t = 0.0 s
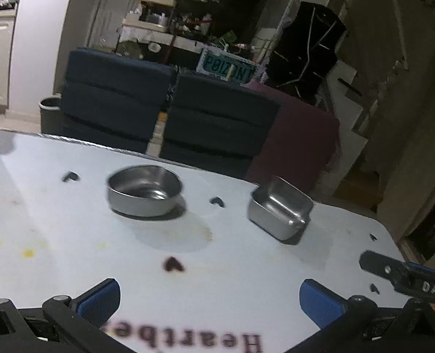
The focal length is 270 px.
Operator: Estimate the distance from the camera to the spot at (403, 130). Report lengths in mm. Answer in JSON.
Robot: {"result_mm": 2458}
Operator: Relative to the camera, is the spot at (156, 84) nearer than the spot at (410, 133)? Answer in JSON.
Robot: {"result": true}
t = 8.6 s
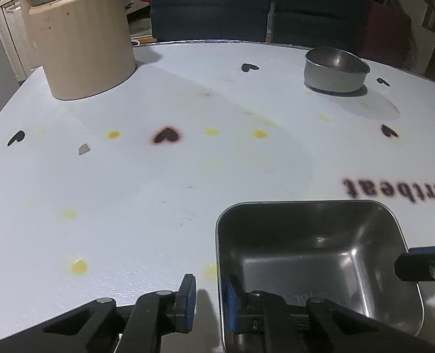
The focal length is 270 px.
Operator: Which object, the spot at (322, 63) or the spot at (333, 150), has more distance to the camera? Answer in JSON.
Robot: {"result": "spot at (322, 63)"}
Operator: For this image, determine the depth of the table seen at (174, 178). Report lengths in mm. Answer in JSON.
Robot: {"result_mm": 257}
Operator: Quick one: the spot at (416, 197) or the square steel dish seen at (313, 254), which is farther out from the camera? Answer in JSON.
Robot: {"result": "spot at (416, 197)"}
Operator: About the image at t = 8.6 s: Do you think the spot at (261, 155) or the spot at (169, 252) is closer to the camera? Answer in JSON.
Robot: {"result": "spot at (169, 252)"}
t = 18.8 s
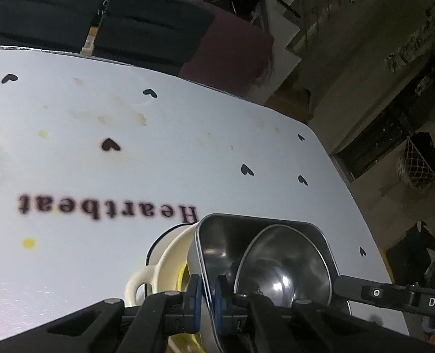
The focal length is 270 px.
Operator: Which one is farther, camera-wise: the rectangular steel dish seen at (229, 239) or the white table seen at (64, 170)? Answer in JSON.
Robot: {"result": "white table"}
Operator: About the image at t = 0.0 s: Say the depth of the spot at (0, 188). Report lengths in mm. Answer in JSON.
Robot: {"result_mm": 329}
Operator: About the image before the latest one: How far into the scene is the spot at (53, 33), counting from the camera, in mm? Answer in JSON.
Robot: {"result_mm": 274}
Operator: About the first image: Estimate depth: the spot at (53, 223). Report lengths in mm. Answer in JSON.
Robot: {"result_mm": 325}
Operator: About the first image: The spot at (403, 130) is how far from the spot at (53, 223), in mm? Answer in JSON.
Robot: {"result_mm": 3164}
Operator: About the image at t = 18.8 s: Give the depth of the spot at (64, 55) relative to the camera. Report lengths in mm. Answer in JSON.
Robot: {"result_mm": 432}
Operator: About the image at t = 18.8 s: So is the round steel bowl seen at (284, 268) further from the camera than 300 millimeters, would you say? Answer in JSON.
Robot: {"result": false}
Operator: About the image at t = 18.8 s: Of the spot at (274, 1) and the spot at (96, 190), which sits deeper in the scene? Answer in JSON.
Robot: {"result": "spot at (274, 1)"}
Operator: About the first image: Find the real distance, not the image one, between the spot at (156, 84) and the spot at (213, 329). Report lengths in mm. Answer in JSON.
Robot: {"result_mm": 715}
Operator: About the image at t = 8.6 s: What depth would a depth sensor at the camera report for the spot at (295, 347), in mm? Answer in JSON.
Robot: {"result_mm": 59}
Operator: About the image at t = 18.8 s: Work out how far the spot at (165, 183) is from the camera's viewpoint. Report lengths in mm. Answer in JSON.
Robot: {"result_mm": 358}
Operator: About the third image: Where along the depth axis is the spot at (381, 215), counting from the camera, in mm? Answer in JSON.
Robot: {"result_mm": 2096}
